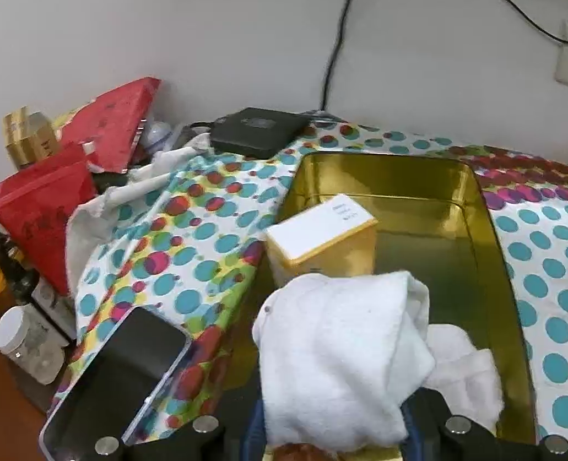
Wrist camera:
The yellow box at (320,241) lies at a distance from the white towel at (336,357) of about 8.6 cm.
Seen from the camera, of the point at (334,64) and the white towel at (336,357) the further one is the point at (334,64).
From the lens, the yellow box at (320,241) is about 16.4 cm away.
The range from the camera to the gold tin at (493,241) is 19.9 cm.
Of the two, the point at (114,244) and the point at (484,286), the one nearest the camera is the point at (484,286).
